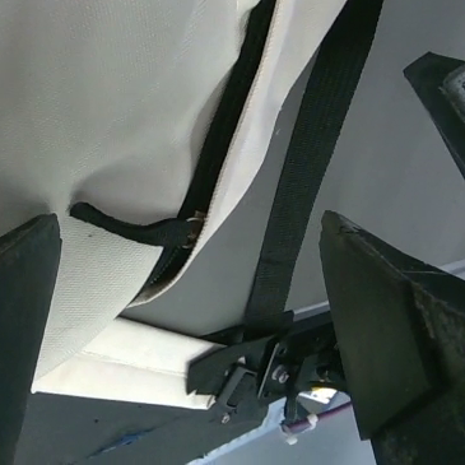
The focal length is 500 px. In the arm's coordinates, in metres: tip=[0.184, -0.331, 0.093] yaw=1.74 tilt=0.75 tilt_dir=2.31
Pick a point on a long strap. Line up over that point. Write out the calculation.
Long strap: at (345, 47)
Going straight down, the gripper lands at: (140, 189)
Offset right in the image ≈ 0.168 m
Offset up in the image ≈ 0.009 m
Image right, in the arm's axes = (cos(yaw), sin(yaw)) = (cos(1.74), sin(1.74)) = (-0.168, 0.986)
Image up, in the arm's axes = (-sin(yaw), cos(yaw)) = (-0.986, -0.168)
Move = offset right * image right + offset up * image up = 0.168 * (-0.168, 0.986) + 0.009 * (-0.986, -0.168) = (-0.037, 0.164) m
Target = tip + move = (0.184, -0.331) + (-0.037, 0.164) = (0.147, -0.167) m
Length of the move = sqrt((-0.037)^2 + 0.164^2) = 0.168 m
Lined up already (within 0.02 m)? 0.168 >= 0.02, so no
